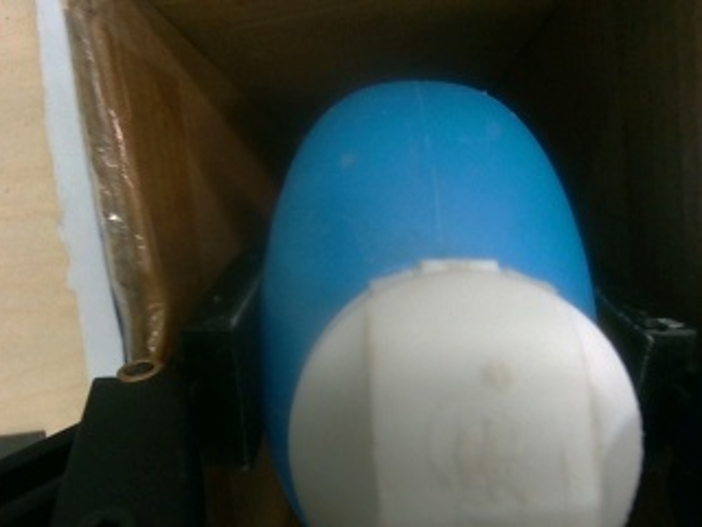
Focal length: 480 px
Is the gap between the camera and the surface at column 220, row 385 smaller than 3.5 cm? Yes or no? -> no
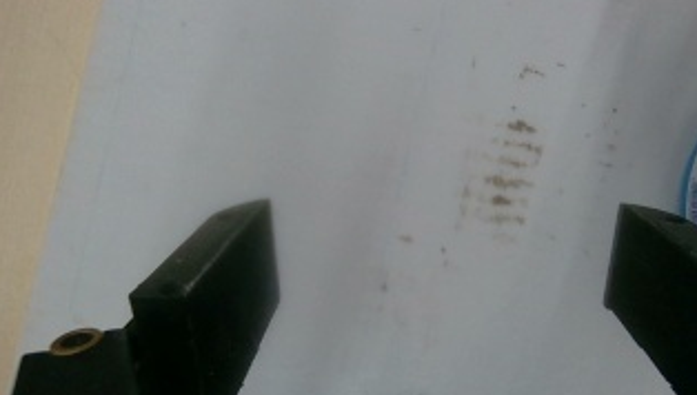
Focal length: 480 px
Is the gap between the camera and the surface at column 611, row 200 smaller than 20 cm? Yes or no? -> no
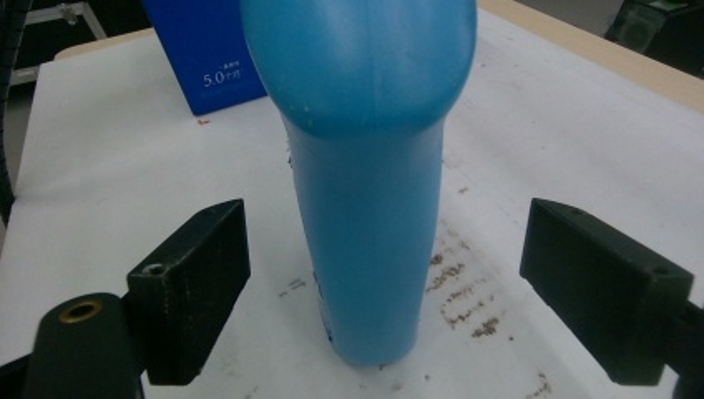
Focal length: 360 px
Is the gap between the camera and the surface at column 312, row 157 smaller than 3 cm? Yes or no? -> no
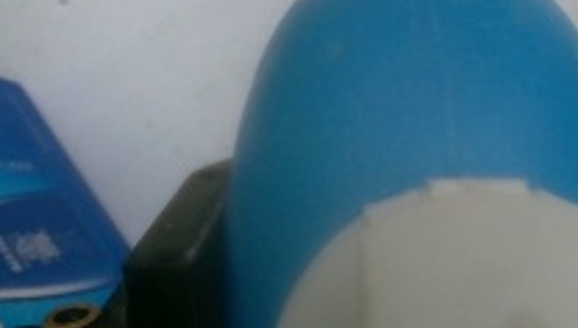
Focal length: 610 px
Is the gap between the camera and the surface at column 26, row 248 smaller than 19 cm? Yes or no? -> no
